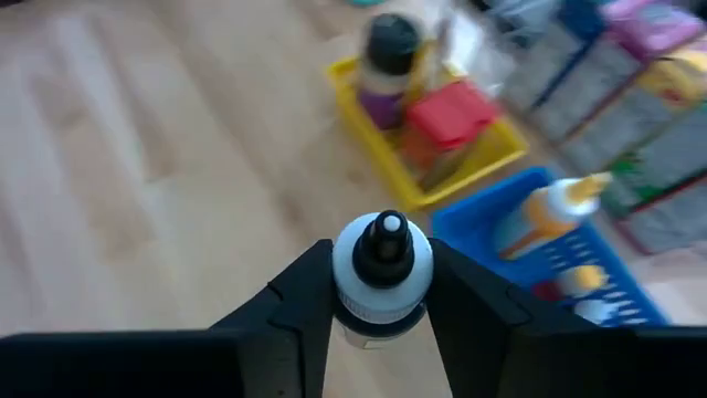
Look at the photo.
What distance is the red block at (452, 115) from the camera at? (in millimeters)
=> I'd estimate 269 mm.
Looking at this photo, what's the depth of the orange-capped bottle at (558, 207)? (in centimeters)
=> The camera is 23.2 cm from the orange-capped bottle at (558, 207).
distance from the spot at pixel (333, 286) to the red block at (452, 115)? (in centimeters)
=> About 21.1 cm, straight-line.
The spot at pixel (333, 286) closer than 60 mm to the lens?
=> no
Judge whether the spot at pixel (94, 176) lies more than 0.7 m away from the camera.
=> no
